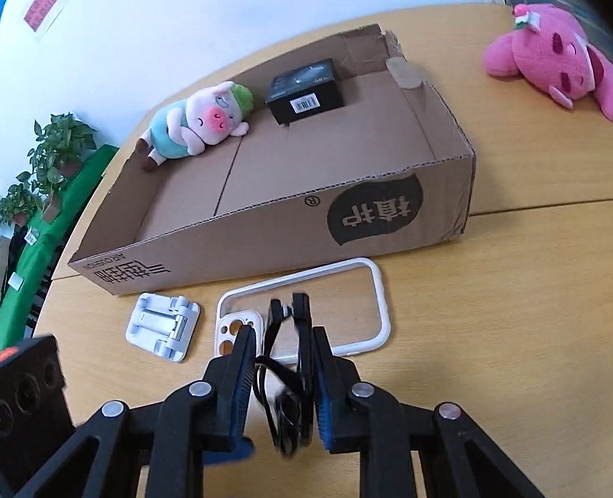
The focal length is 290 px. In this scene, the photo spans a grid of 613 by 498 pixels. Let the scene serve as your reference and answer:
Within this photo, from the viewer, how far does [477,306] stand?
177 millimetres

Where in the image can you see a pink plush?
[562,58]

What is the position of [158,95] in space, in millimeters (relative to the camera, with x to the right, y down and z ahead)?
(-563, -609, 904)

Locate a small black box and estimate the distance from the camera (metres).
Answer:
(308, 90), 0.331 metres

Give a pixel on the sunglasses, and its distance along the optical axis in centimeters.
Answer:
(301, 321), 12.0 centimeters

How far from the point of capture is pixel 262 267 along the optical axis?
9.58 inches

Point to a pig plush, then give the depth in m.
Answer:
(198,124), 0.384 m

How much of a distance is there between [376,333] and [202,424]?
6.09 inches

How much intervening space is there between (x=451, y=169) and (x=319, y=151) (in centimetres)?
19.8

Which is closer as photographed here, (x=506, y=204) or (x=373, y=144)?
(x=506, y=204)

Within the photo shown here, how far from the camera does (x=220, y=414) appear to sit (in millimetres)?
66

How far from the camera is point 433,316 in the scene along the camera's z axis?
187 mm

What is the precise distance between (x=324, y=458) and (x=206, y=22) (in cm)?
106.3

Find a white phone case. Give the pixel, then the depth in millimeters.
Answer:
(374, 297), 212 millimeters

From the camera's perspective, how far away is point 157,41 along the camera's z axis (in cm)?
70.8

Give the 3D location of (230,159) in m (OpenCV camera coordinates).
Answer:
(-0.107, -0.129, 0.391)

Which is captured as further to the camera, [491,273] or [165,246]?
[165,246]

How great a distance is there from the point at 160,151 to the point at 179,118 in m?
0.075

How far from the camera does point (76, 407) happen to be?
26.6 cm

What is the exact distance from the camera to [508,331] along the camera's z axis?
0.158 meters

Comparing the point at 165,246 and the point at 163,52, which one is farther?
the point at 163,52

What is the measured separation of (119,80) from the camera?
0.816m

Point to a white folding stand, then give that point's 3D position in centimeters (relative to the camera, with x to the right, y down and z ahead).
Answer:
[164, 321], at (-13.9, 7.1, 25.4)
